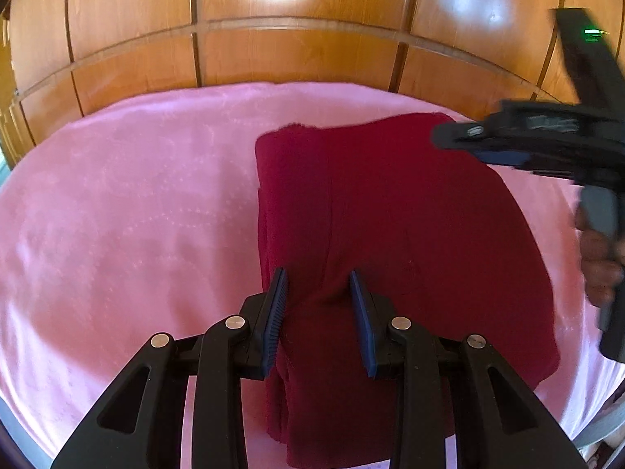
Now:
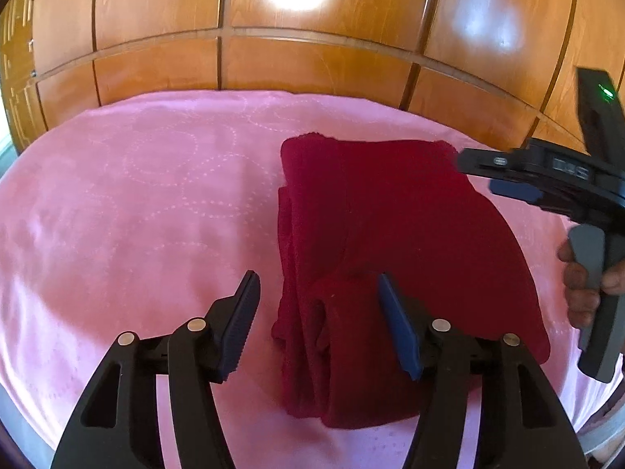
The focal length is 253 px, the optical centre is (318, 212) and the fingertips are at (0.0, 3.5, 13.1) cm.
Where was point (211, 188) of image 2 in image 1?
[188, 194]
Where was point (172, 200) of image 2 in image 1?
[150, 211]
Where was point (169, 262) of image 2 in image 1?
[148, 279]
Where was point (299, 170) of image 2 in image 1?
[275, 168]
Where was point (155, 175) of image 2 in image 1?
[132, 186]
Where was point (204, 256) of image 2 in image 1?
[182, 270]
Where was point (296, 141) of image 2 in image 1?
[272, 136]
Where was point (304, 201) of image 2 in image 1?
[280, 201]
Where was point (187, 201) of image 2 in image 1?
[164, 211]
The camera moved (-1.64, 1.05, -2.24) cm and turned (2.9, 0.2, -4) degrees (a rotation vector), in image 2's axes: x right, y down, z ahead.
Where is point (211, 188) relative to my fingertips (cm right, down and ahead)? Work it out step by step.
In image 1: (188, 194)
Lens distortion: too large to triangulate
Depth by eye ~ 25.7 cm
Right of the camera ~ -11.7 cm
Down from the camera ~ -2.6 cm
Offset = (right, down, depth) - fingertips = (-11.7, -2.6, 25.7) - (0.0, 3.5, 13.1) = (-11.7, -6.1, 12.6) cm
Between the fingers? no
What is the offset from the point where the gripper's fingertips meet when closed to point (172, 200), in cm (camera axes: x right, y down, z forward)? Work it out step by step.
In image 1: (150, 211)
Lens distortion: too large to triangulate
Depth by eye ~ 23.6 cm
Right of the camera ~ -15.5 cm
Down from the camera ~ -1.3 cm
Offset = (right, down, depth) - fingertips = (-15.5, -1.3, 23.6) - (0.0, 3.5, 13.1) = (-15.5, -4.8, 10.5) cm
Between the fingers? no
